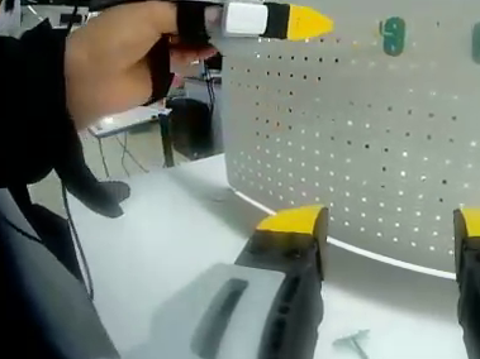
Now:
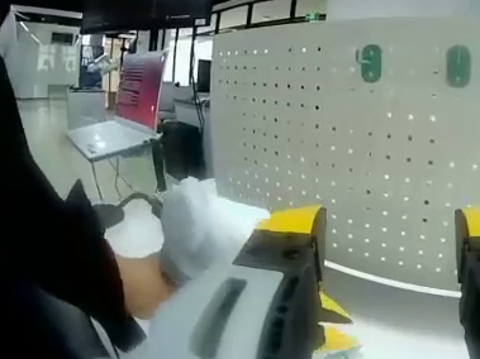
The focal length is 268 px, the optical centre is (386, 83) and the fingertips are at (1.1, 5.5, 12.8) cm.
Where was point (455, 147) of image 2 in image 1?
[477, 126]
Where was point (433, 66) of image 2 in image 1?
[459, 41]
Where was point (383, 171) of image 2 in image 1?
[401, 148]
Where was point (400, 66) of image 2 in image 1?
[425, 40]
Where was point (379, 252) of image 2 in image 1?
[392, 232]
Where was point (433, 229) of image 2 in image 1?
[449, 210]
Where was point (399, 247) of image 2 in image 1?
[413, 227]
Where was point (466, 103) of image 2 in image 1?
out of view
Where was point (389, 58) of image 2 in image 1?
[413, 31]
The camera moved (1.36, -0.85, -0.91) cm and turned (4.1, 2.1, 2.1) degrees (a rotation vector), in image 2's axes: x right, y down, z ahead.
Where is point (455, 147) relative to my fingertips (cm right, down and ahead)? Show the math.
Same point in image 1: (477, 126)
Lens distortion: too large to triangulate
Depth ≈ 28.6 cm
Right of the camera ≈ 7.7 cm
Down from the camera ≈ 7.1 cm
Offset = (right, down, depth) - fingertips = (7.7, 7.1, 28.6) - (1.1, 5.5, 12.8) = (6.6, 1.6, 15.8) cm
If I closed now, would that point be between the fingertips? no
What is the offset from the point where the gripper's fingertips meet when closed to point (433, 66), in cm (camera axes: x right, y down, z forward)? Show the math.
Same point in image 1: (459, 41)
Lens distortion: too large to triangulate
Depth ≈ 29.5 cm
Right of the camera = (x - centre x) × depth / focal length = (433 - 386) × 29.5 / 268 = 5.2 cm
Down from the camera = (y - centre y) × depth / focal length = (66 - 83) × 29.5 / 268 = -1.9 cm
Offset = (right, down, depth) - fingertips = (5.2, -1.9, 29.5) - (1.1, 5.5, 12.8) = (4.1, -7.4, 16.7) cm
If I closed now, would that point be between the fingertips? no
